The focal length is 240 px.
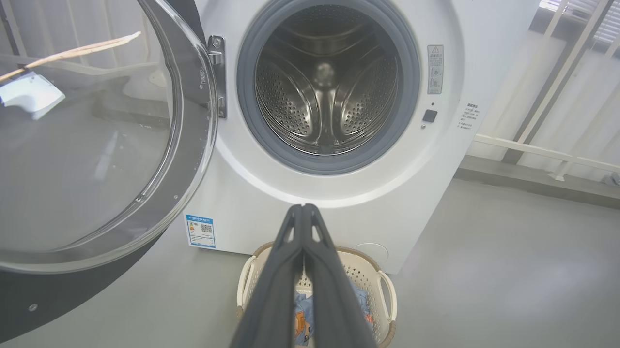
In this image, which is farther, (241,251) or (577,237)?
(577,237)

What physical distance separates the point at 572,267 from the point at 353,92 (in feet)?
3.430

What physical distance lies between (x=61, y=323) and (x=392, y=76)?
2.569 feet

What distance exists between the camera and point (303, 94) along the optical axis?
478mm

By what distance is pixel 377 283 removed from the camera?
0.515 m

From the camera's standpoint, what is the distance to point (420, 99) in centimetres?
44.1

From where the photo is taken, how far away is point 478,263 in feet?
2.516

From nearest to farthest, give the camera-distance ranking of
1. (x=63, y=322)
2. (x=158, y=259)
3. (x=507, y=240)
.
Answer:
(x=63, y=322) → (x=158, y=259) → (x=507, y=240)

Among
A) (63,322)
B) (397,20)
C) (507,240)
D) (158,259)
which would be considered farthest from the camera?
(507,240)

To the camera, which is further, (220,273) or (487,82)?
(220,273)

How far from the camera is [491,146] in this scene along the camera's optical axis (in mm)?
1397

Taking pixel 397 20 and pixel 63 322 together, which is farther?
pixel 63 322

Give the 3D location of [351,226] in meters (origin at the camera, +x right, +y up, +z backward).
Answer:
(0.101, -0.141, -0.581)

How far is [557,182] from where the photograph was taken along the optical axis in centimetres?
126.3

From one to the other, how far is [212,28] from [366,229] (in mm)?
515

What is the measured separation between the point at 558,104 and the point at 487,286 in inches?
43.23

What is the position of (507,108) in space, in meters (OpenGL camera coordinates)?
(1.041, 0.317, -1.241)

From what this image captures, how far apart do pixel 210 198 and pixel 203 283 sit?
0.210 m

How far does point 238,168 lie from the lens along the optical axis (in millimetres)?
511

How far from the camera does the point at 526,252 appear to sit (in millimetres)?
846

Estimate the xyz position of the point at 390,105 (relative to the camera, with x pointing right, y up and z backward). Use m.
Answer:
(0.151, 0.117, -0.447)

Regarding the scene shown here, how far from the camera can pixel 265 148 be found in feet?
1.615

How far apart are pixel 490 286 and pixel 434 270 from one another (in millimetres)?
163
